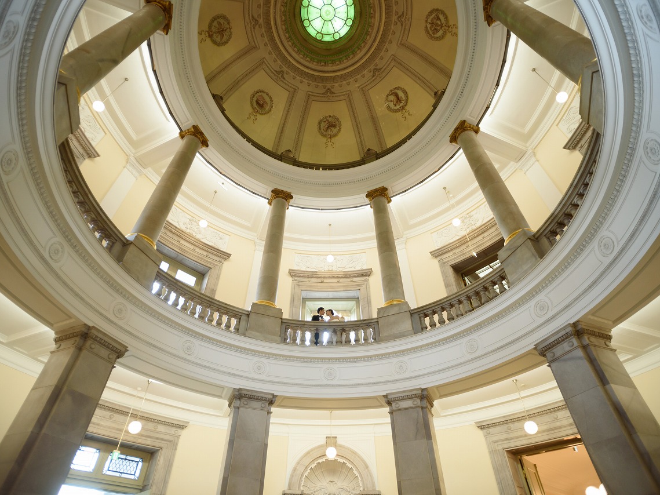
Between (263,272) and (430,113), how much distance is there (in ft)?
26.9

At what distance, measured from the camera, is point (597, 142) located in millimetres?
5989

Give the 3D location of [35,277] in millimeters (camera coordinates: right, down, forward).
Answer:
(-3916, 404, 5000)

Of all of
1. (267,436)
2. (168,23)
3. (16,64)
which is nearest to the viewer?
(16,64)

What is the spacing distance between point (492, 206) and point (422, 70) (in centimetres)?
846

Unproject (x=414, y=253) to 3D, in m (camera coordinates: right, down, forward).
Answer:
(3.06, 0.22, 14.04)

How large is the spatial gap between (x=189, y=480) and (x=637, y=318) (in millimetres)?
10153

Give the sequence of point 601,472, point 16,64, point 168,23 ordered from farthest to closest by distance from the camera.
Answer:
point 168,23 > point 601,472 > point 16,64

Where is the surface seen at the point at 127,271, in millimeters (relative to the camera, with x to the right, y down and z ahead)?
(-3625, 430, 6778)

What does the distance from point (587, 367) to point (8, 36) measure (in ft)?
26.1

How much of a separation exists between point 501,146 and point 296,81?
8968mm

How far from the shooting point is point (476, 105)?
1147 cm

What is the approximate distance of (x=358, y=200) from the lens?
45.6 ft

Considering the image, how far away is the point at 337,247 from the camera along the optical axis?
15.2 metres

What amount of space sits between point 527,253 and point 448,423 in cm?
549

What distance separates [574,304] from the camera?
19.6 feet

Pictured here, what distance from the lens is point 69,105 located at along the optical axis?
5.26 m

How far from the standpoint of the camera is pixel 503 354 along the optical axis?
6.92 metres

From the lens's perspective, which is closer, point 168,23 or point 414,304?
point 168,23

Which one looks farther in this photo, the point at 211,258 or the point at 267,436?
the point at 211,258

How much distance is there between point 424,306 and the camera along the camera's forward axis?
8.76 m

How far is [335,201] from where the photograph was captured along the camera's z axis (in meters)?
13.9

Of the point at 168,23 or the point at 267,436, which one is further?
the point at 168,23
